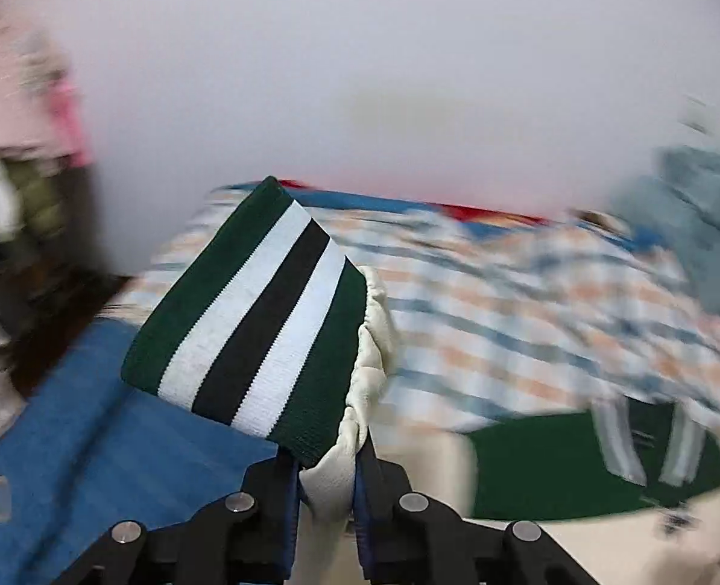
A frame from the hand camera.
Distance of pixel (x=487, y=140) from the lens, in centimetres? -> 80.9 centimetres or so.
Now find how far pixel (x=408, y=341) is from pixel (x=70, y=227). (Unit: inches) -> Roughly 67.2 inches.
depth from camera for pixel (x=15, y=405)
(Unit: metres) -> Close to 0.904 metres.
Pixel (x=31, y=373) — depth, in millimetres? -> 1039 millimetres.
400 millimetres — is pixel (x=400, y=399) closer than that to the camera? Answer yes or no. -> no
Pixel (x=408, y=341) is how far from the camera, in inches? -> Estimated at 22.8 inches.
